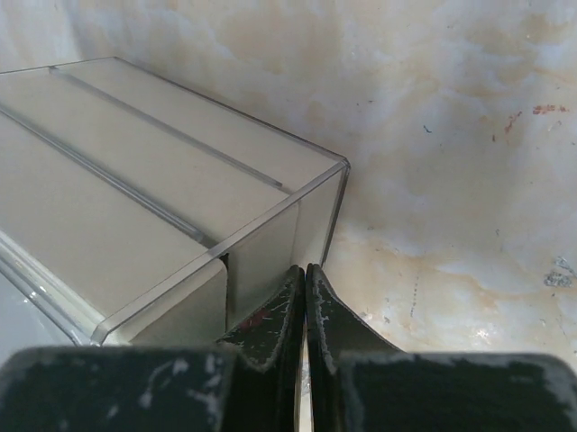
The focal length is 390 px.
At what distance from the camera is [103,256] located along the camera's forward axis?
3.74 inches

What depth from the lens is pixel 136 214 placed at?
10.9 cm

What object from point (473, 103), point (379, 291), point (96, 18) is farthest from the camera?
point (96, 18)

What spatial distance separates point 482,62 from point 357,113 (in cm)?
4.5

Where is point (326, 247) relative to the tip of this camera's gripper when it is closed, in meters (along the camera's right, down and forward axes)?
(0.010, -0.007, 0.025)

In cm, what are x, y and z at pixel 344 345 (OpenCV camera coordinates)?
(1.1, 2.6, 7.6)

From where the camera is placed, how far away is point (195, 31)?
0.168m

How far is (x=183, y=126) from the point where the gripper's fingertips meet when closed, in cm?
7.3

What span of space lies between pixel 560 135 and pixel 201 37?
14.0cm

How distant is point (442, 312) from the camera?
15.4cm

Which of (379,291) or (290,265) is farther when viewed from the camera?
(379,291)

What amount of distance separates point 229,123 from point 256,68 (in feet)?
0.080

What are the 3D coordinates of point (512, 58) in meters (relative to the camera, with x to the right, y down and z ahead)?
(0.062, -0.044, 0.103)

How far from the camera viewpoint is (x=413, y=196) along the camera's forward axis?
0.460 ft

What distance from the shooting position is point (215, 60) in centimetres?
16.9

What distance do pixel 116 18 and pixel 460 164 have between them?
17.5 cm

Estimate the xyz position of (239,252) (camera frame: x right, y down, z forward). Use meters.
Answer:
(-0.013, 0.010, 0.108)

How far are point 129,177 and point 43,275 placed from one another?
1.64 inches

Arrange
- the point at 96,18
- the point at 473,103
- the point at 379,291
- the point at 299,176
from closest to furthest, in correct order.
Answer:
the point at 473,103 < the point at 299,176 < the point at 379,291 < the point at 96,18

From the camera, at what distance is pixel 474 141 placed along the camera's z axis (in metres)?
0.119

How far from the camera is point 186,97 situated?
17.6 cm

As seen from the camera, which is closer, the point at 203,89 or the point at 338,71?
the point at 338,71

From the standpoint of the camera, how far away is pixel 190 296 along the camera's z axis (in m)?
0.092

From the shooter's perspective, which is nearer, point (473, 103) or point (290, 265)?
point (473, 103)

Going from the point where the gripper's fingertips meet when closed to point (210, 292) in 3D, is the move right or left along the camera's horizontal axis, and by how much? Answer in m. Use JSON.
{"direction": "left", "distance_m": 0.026}

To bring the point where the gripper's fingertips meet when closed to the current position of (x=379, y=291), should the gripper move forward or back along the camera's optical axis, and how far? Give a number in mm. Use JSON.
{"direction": "forward", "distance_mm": 21}
